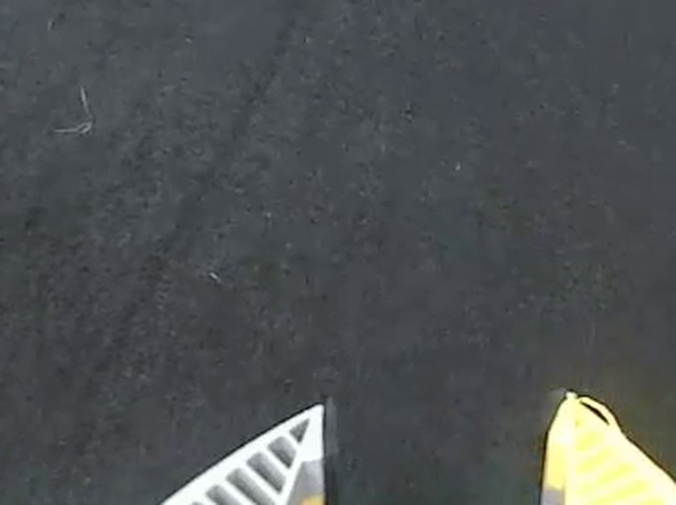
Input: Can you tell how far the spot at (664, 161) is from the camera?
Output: Depth: 24.7 cm.
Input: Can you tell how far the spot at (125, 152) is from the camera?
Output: Depth: 21.6 cm.
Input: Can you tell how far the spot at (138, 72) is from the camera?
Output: Depth: 22.8 cm.
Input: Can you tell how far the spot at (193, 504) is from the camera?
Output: Depth: 10.6 cm.
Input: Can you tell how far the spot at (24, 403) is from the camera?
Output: Depth: 18.4 cm.
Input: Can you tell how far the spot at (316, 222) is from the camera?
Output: Depth: 21.7 cm.
